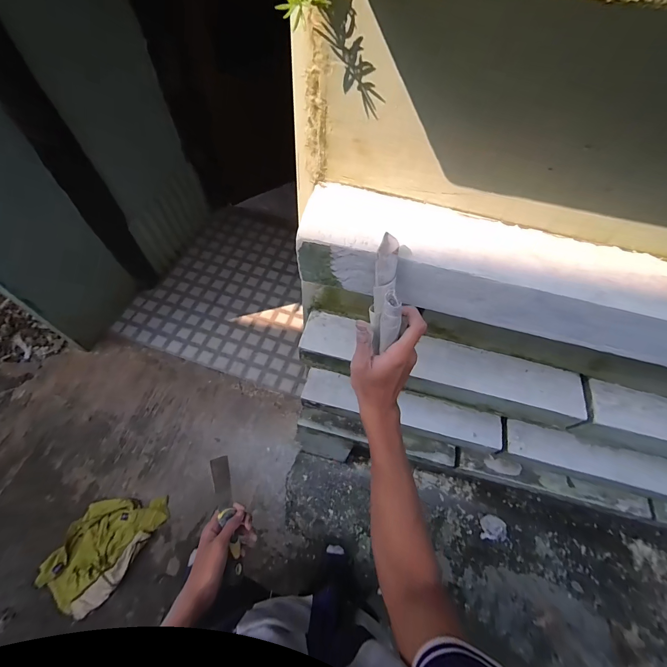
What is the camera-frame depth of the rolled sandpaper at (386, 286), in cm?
35.0
